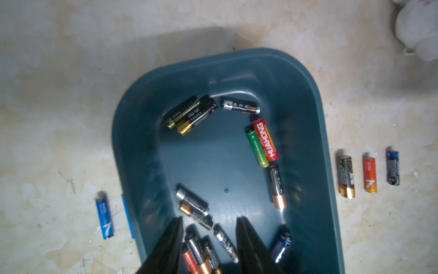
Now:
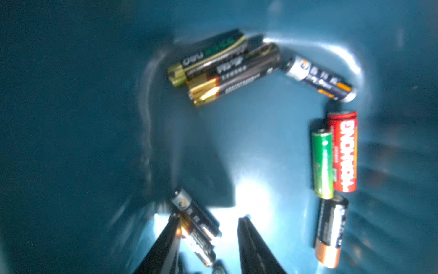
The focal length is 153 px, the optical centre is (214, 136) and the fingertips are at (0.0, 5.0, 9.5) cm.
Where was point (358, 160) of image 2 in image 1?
[274, 141]
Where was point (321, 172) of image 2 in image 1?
[258, 152]
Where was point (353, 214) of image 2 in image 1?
[285, 173]
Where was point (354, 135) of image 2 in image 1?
[265, 129]
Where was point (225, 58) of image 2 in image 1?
[191, 110]
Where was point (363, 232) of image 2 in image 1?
[295, 182]
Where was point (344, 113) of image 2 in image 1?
[258, 120]
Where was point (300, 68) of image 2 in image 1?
[227, 105]
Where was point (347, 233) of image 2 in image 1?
[285, 185]
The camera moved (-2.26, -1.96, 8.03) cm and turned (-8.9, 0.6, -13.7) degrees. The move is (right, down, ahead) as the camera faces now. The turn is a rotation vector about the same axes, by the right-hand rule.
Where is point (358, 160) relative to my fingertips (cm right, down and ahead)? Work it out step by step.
Same point in image 1: (274, 141)
Lens distortion: small
Corrected for the turn = (274, 141) rotated by (8.9, -0.6, 13.7) degrees = (272, 131)
Parallax in x = 272 - 358 = -86 px
Pixels from centre = 272 - 214 = 58 px
Depth = (focal length * move right - pixels from centre * move ahead) / parallax = (153 * (-2.26) - 58 * 8.03) / (-86) = (-345.78 - 465.74) / (-86) = -811.52 / (-86) = 9.4 cm
Right of the camera = (x - centre x) * depth / focal length = (358 - 214) * 9.4 / 153 = 8.8 cm
Down from the camera = (y - centre y) * depth / focal length = (160 - 136) * 9.4 / 153 = 1.5 cm
Offset = (right, down, depth) - fingertips = (8.8, 1.5, 9.4) - (0.0, 5.0, 9.5) = (8.8, -3.5, -0.1) cm
If I closed now, would that point be between the fingertips? no
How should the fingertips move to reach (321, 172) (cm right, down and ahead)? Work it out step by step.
Same point in image 1: (258, 152)
Lens distortion: small
Corrected for the turn = (258, 152) rotated by (8.9, -0.6, 13.7) degrees = (254, 138)
Parallax in x = 254 - 321 = -67 px
Pixels from centre = 254 - 214 = 40 px
Depth = (focal length * move right - pixels from centre * move ahead) / parallax = (153 * (-2.26) - 40 * 8.03) / (-67) = (-345.78 - 321.2) / (-67) = -666.98 / (-67) = 10.0 cm
Right of the camera ~ 7.0 cm
Down from the camera ~ 2.1 cm
Offset = (right, down, depth) - fingertips = (7.0, 2.1, 10.0) - (0.0, 5.0, 9.5) = (7.0, -2.9, 0.5) cm
If I closed now, would that point be between the fingertips? no
